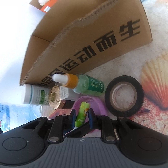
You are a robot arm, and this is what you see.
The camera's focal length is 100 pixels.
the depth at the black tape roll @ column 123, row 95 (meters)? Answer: Roughly 0.14 meters
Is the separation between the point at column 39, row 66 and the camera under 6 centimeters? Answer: No
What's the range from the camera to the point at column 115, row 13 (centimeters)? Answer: Roughly 7 centimeters
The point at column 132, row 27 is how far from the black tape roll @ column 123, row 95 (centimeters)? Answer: Roughly 10 centimeters
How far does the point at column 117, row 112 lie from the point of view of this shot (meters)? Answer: Roughly 0.13 meters
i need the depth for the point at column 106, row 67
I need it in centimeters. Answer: Roughly 17 centimeters
